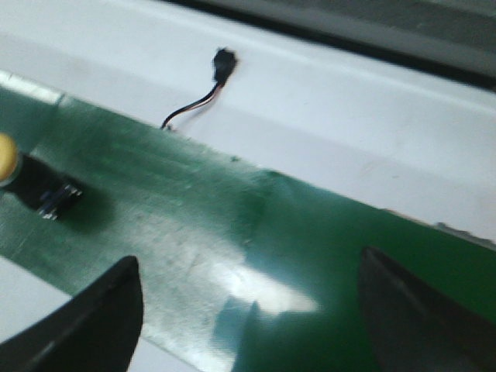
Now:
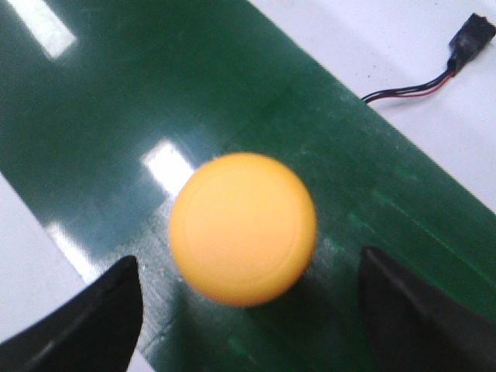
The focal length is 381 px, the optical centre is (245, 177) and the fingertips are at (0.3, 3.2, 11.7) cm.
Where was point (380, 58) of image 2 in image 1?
[165, 89]
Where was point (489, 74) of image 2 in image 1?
[243, 78]
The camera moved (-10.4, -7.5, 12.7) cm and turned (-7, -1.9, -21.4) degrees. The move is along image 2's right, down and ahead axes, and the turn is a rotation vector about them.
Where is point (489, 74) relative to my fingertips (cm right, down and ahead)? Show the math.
In image 1: (243, 78)
Lens distortion: small
Corrected for the turn = (243, 78) rotated by (7, 1.9, 21.4) degrees = (302, 36)
Parallax in x = 302 - 489 = -187 px
Pixels from centre = 302 - 245 = 57 px
Depth = (focal length × move right - pixels from centre × move ahead) / parallax = (381 × (-10.4) - 57 × 12.7) / (-187) = (-3962.4 - 723.9) / (-187) = -4686.3 / (-187) = 25.1 cm
Right of the camera ≈ 15.9 cm
Down from the camera ≈ -6.6 cm
From the fingertips = (right, down, depth) - fingertips = (15.9, -6.6, 25.1) - (0.3, 3.2, 11.7) = (15.6, -9.8, 13.4) cm
Between the fingers? no
